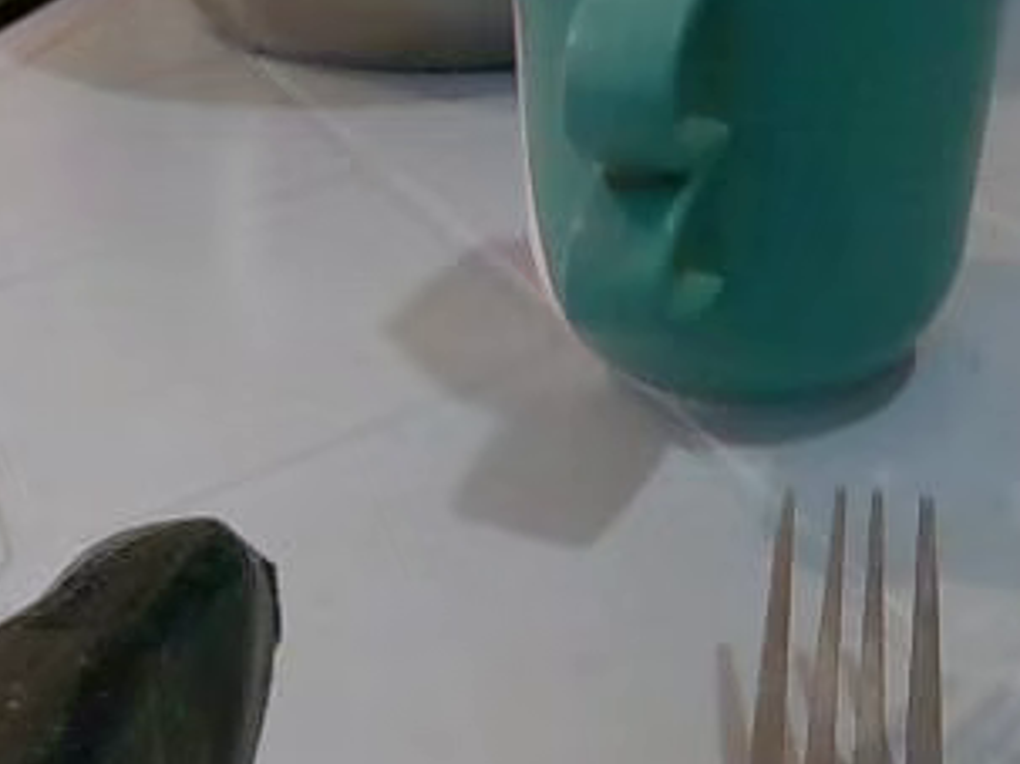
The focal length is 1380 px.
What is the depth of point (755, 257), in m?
0.203
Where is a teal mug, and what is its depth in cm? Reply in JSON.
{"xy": [775, 68], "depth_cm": 18.5}
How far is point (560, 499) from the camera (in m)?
0.222
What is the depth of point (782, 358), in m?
0.220
